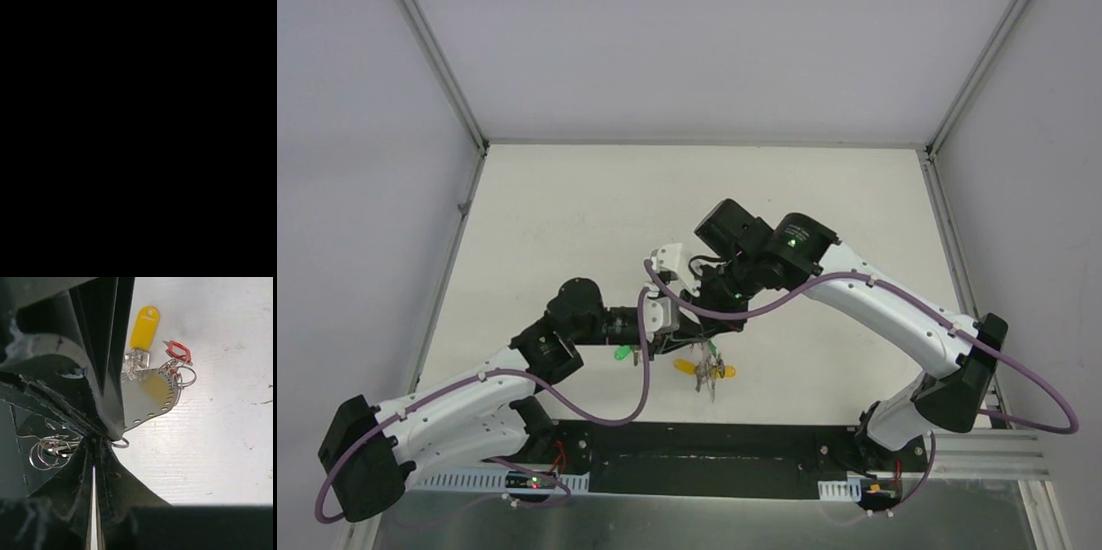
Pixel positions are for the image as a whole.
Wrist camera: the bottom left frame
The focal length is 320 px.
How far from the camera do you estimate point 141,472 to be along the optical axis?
0.384 m

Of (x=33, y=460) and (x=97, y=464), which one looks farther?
(x=33, y=460)

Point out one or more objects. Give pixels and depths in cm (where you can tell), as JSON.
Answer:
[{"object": "small split ring", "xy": [121, 443]}, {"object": "red-capped key", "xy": [176, 351], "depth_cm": 33.7}, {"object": "yellow tag", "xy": [143, 327], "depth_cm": 33.0}]

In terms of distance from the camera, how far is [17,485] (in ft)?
1.318

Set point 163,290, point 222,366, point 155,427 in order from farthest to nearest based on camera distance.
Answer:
point 155,427
point 222,366
point 163,290

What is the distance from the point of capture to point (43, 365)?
3.03 inches

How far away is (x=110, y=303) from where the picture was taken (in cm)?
11.0

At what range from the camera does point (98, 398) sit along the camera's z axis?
4.43 inches

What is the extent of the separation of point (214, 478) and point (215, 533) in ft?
1.192

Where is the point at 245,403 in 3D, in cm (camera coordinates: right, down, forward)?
(11.4, -1.1, 35.1)

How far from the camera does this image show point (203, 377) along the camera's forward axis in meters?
0.345

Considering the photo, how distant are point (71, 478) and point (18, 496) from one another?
1.169ft

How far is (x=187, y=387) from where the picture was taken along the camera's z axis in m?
0.349

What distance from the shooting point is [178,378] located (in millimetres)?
345

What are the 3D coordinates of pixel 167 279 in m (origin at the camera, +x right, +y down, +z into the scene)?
(0.031, -0.133, 0.316)

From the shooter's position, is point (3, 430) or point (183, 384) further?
point (3, 430)

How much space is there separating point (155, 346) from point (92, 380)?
0.248 meters

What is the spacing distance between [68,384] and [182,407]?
27.3 cm
